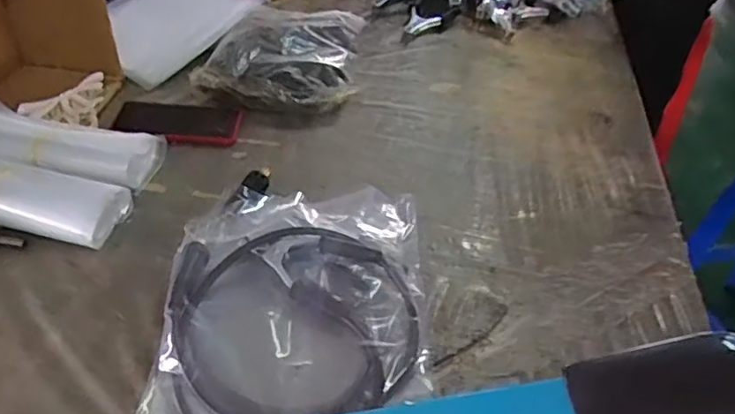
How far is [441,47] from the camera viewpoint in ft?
3.50

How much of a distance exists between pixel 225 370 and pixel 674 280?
0.49m

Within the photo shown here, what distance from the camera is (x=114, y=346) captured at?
0.55 meters

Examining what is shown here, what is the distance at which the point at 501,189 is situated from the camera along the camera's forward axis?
30.42 inches

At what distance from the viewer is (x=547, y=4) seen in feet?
3.85

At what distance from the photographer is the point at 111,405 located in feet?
1.66

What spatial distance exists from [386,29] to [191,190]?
21.73 inches

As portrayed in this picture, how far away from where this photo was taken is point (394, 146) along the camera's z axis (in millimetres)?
833

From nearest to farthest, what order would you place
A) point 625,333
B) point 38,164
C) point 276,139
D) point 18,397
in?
point 18,397, point 625,333, point 38,164, point 276,139

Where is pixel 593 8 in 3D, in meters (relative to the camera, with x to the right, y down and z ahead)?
(0.456, -0.401, 1.244)

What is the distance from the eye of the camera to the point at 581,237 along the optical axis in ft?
2.34

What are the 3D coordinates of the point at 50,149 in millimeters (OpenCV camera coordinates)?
(-365, -66, 689)

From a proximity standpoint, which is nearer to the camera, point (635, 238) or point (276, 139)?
point (635, 238)

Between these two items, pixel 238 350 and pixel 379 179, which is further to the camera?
pixel 379 179

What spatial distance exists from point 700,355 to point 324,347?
0.33 metres

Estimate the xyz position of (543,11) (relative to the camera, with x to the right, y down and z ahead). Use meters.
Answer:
(0.332, -0.371, 1.165)

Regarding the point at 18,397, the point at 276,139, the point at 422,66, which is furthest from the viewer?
the point at 422,66

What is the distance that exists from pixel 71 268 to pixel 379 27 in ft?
2.35

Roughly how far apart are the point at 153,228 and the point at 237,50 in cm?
32.2

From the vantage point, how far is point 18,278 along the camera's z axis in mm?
609

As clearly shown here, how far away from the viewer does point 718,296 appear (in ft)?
5.48

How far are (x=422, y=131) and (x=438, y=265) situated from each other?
26.6cm
